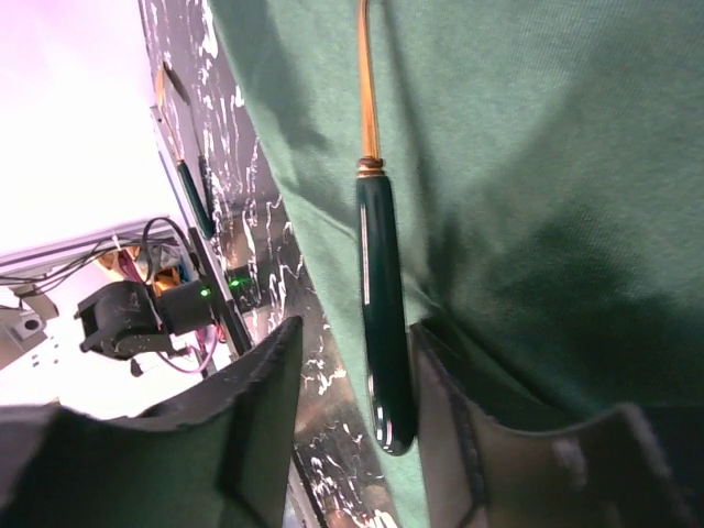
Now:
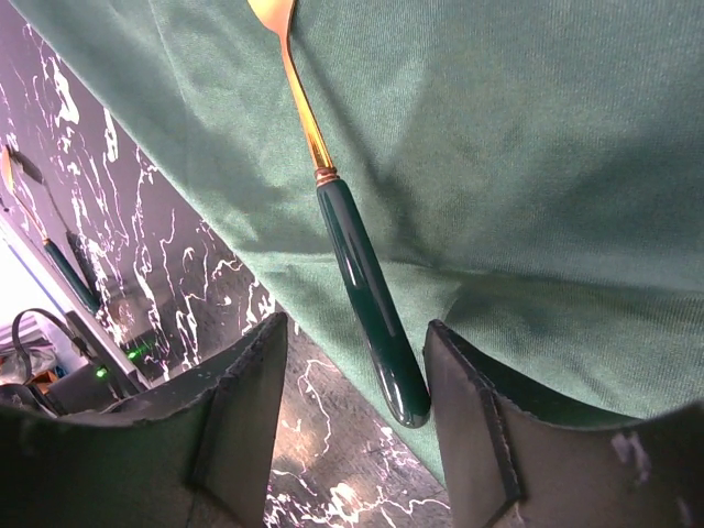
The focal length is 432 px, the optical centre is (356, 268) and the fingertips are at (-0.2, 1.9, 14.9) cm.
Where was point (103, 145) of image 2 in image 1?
[233, 88]
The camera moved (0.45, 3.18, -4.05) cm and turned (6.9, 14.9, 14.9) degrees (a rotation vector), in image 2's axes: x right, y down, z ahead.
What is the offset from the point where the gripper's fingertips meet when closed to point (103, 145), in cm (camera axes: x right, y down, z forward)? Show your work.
Same point in image 1: (233, 88)
Lens distortion: small
Without the rotation = (233, 88) rotated by (-6.9, -14.9, -14.9) degrees = (66, 183)
Shift in y = 183 − 145 = 38 px
Pixels from centre = 183 − 268 = -85 px
Depth = (focal length × move down − pixels from centre × move ahead) ÷ shift = (432 × 3.18 − (-85) × (-4.05)) ÷ 38 = (1373.76 − 344.25) ÷ 38 = 1029.51 ÷ 38 = 27.1 cm
Right of the camera ≈ -16.0 cm
Down from the camera ≈ -7.8 cm
Offset = (right, down, depth) − fingertips = (-16.0, -7.8, 27.1) − (-0.2, 1.9, 14.9) = (-15.8, -9.7, 12.2) cm
Would closing now pinch that exact spot? no
